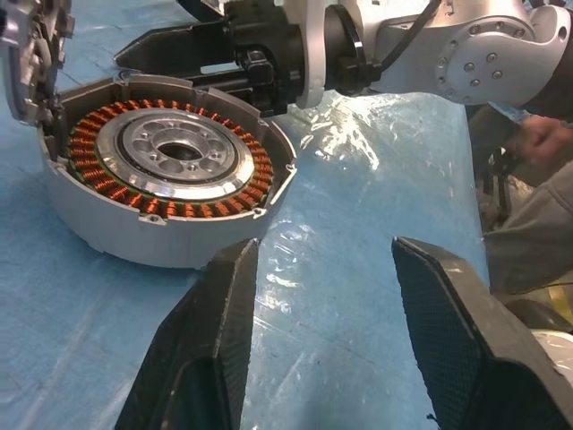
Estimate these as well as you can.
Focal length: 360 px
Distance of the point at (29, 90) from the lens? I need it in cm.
It's about 9.0 cm away.
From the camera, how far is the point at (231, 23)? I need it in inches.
I'd say 7.0 in.
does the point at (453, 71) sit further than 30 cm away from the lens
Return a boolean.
False
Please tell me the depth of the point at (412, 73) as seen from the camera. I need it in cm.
Looks like 21.0 cm.
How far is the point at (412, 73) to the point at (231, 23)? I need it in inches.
My estimate is 4.3 in.
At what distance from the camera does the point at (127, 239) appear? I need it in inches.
It's 4.3 in away.
